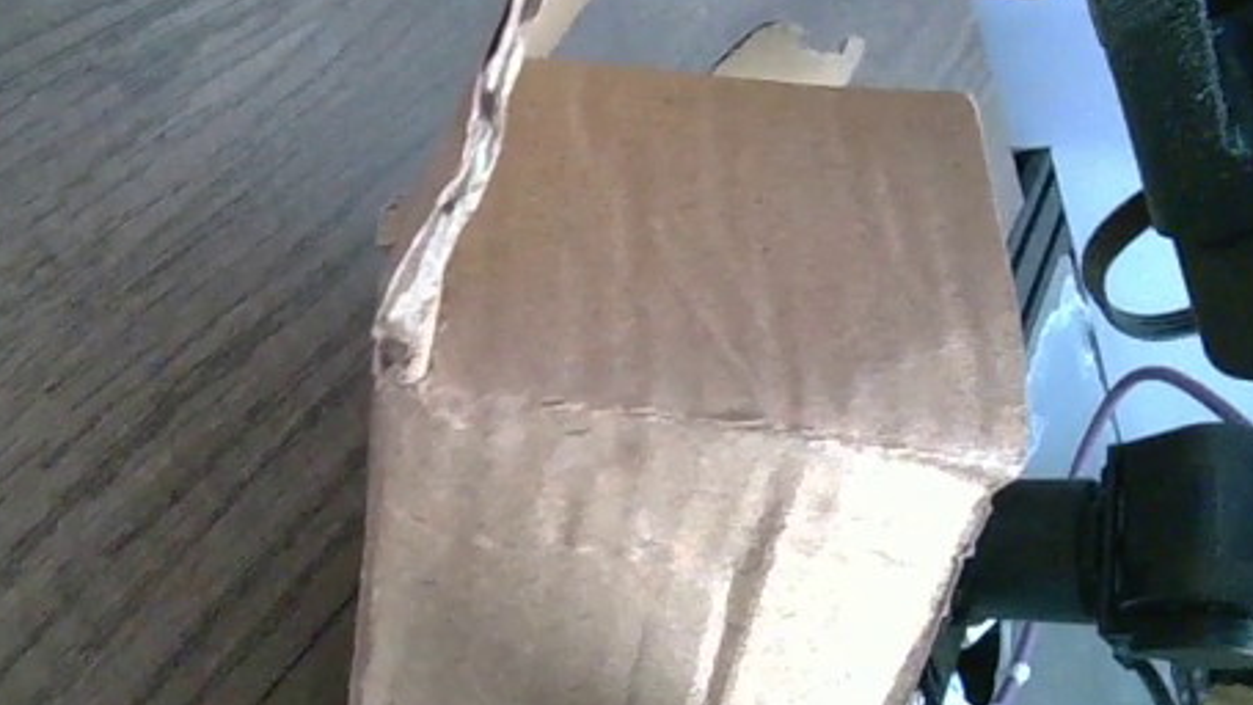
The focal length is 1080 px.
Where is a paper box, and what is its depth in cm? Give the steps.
Location: (698, 439)
Opposite edges: (374, 396), (1022, 452)
Apparent size = sqrt((1022 - 374)^2 + (452 - 396)^2) = 650 px
Physical size ≈ 4.7 cm
Distance = focal length * physical size / apparent size = 1080 * 4.7 / 650 = 7.8 cm
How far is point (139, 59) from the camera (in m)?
0.210
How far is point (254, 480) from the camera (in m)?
0.225
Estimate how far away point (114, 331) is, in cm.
20.4
